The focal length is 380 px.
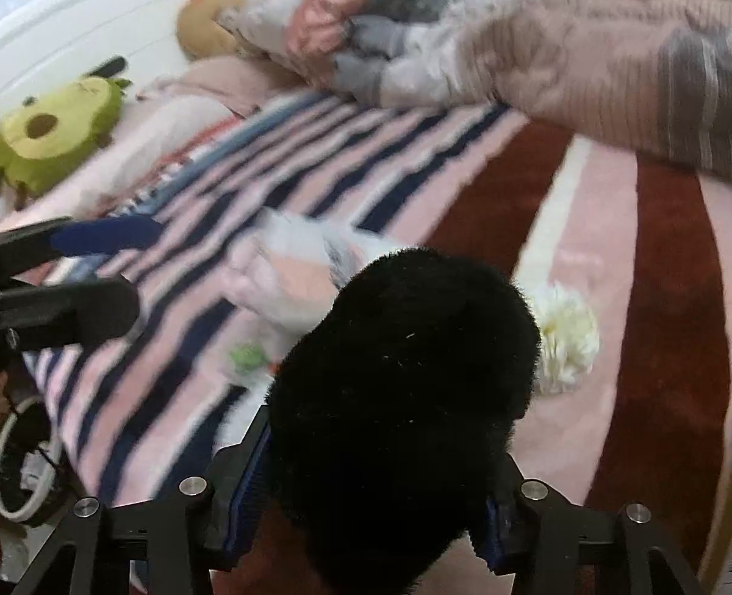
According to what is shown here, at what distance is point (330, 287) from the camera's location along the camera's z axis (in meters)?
0.179

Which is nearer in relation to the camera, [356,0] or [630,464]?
[630,464]

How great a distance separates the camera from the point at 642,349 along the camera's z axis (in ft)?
0.544

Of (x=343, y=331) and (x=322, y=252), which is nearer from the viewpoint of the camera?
(x=343, y=331)

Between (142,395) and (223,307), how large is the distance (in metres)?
0.095

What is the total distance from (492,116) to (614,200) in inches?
10.22

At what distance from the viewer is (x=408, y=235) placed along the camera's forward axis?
286 millimetres

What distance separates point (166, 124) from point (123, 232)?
1.909 ft

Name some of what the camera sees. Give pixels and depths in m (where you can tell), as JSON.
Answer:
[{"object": "green avocado plush", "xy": [54, 133]}, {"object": "white fabric flower", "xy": [564, 342], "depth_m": 0.161}, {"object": "brown plush", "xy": [205, 23], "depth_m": 0.811}, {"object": "black fluffy plush", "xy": [401, 393], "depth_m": 0.078}]

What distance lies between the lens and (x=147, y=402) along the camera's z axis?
0.770ft

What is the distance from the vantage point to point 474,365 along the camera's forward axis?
0.078m

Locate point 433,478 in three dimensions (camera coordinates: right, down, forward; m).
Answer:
(0.014, 0.038, 0.071)

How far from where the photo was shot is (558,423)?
15.8cm

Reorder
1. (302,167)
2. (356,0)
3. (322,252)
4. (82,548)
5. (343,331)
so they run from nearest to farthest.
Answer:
(82,548)
(343,331)
(322,252)
(302,167)
(356,0)

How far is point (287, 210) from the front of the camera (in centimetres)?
36.1

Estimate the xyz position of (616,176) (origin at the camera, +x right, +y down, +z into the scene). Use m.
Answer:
(0.236, -0.118, 0.284)

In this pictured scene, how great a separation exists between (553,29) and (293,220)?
466 millimetres

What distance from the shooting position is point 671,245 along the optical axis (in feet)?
0.680
